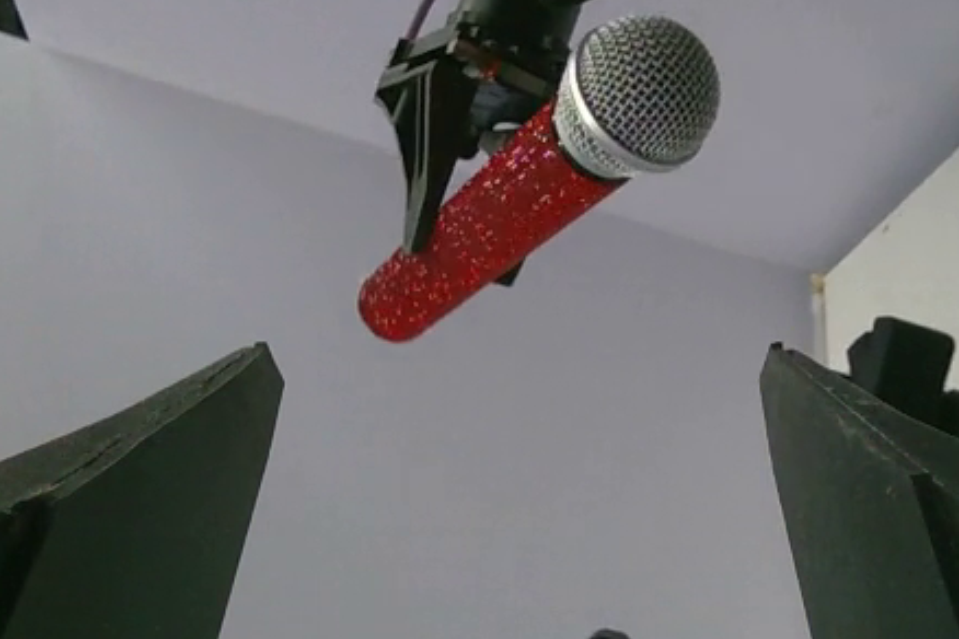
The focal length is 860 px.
Counting only the direction the gripper points, the red microphone at <633, 108> is ahead of the jaw tips by 123 millimeters.
Lining my fingers up with the red microphone at <633, 108> takes a sideways move of 30 millimeters to the right.
